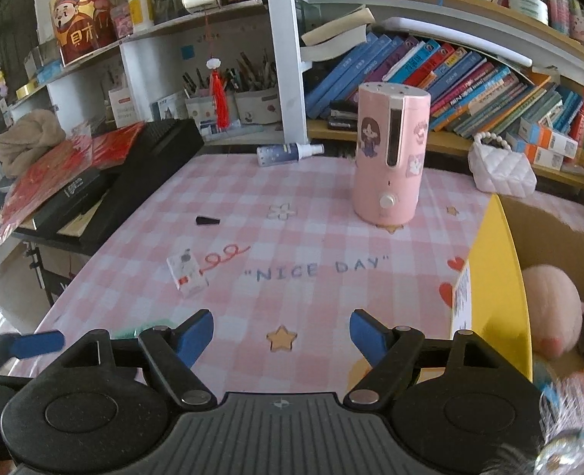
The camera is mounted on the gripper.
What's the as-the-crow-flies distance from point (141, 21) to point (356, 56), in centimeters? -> 49.0
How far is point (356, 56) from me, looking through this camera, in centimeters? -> 45.6
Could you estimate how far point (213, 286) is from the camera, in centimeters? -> 28.8
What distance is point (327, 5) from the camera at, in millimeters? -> 501
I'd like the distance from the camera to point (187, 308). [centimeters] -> 26.7
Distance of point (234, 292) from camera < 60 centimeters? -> Yes.
